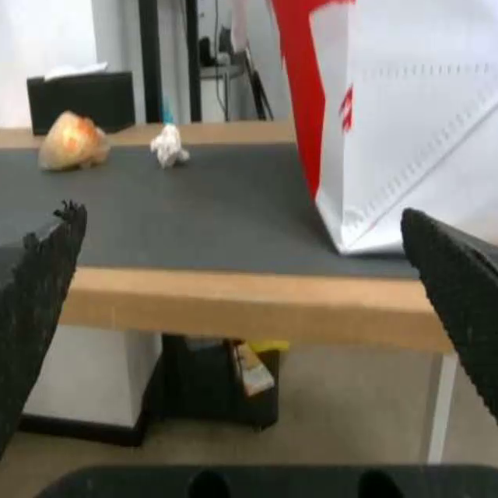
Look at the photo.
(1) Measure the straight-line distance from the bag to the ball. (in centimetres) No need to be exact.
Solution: 45 cm
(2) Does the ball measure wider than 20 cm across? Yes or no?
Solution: no
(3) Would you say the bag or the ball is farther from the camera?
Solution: the ball
